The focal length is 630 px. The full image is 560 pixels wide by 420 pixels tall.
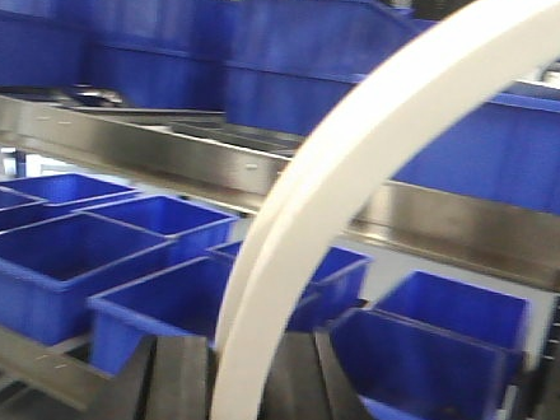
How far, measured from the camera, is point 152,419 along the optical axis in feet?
0.291

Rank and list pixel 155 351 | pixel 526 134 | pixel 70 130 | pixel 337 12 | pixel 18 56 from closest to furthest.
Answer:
1. pixel 155 351
2. pixel 526 134
3. pixel 70 130
4. pixel 337 12
5. pixel 18 56

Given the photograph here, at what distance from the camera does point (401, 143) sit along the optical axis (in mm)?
81

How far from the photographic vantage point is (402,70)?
0.082 m

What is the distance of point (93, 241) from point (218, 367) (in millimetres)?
1899

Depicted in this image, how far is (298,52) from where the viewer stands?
4.319ft

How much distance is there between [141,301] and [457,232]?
2.643ft

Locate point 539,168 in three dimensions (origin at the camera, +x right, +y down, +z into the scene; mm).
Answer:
(373, -61, 952)

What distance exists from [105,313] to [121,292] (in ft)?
0.222

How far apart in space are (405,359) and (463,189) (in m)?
0.526

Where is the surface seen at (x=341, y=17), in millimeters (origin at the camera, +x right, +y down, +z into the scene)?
(123, -387, 1268)

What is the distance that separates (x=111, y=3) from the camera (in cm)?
161.1

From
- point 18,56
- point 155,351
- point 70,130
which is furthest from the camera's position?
point 18,56

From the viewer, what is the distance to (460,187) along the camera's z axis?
100.0cm

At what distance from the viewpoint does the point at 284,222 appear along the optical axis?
85 mm

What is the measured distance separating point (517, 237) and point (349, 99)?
0.921 meters

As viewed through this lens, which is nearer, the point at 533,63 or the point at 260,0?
the point at 533,63

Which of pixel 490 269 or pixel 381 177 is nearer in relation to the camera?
pixel 381 177

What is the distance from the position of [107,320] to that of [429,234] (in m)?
0.731

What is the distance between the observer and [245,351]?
0.294 feet

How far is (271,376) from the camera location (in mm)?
97

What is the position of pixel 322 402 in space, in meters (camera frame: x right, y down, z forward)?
(0.006, 0.028, 0.092)

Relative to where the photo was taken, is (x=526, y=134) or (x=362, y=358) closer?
(x=526, y=134)
